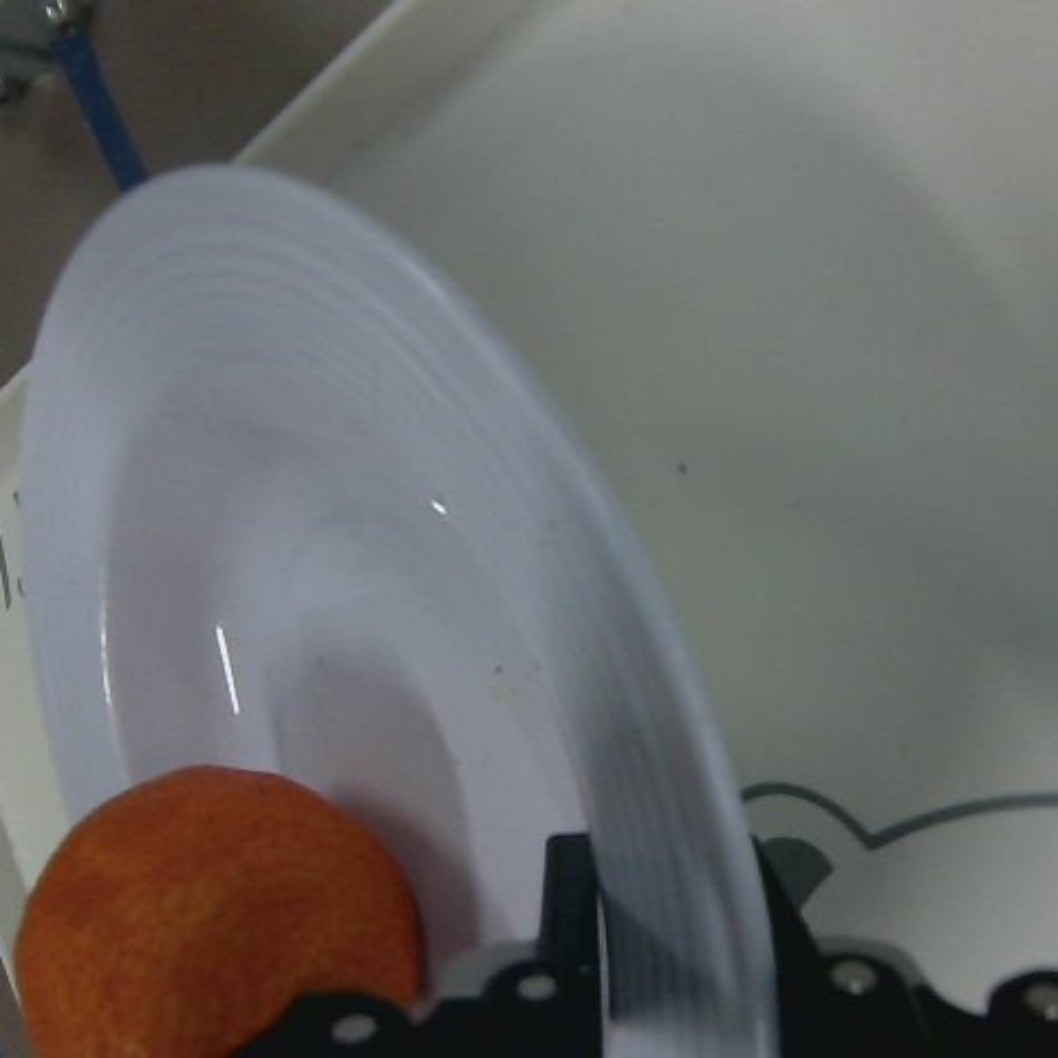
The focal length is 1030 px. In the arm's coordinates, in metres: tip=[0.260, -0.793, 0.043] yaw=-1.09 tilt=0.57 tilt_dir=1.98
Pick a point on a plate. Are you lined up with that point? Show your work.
Plate: at (333, 560)
Where the gripper would land: (742, 830)
Offset right in the picture ≈ -0.066 m
Offset up in the picture ≈ 0.050 m
Picture right, in the arm's axes = (cos(yaw), sin(yaw)) = (cos(-1.09), sin(-1.09)) = (0.462, -0.887)
Picture up, in the arm's axes = (-sin(yaw), cos(yaw)) = (0.887, 0.462)
Move = offset right × picture right + offset up × picture up = -0.066 × (0.462, -0.887) + 0.050 × (0.887, 0.462) = (0.014, 0.082) m
New position = tip + move = (0.260, -0.793) + (0.014, 0.082) = (0.274, -0.711) m
Length of the move = √(0.014² + 0.082²) = 0.083 m
Lined up (within 0.02 m)? 0.083 ≥ 0.02, so no
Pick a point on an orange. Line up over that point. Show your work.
Orange: at (214, 893)
Where the gripper would land: (742, 830)
Offset right in the picture ≈ -0.061 m
Offset up in the picture ≈ 0.000 m
Picture right, in the arm's axes = (cos(yaw), sin(yaw)) = (cos(-1.09), sin(-1.09)) = (0.462, -0.887)
Picture up, in the arm's axes = (-sin(yaw), cos(yaw)) = (0.887, 0.462)
Move = offset right × picture right + offset up × picture up = -0.061 × (0.462, -0.887) + 0.000 × (0.887, 0.462) = (-0.028, 0.054) m
New position = tip + move = (0.260, -0.793) + (-0.028, 0.054) = (0.232, -0.739) m
Length of the move = √((-0.028)² + 0.054²) = 0.061 m
Lined up already (within 0.02 m)? 0.061 ≥ 0.02, so no
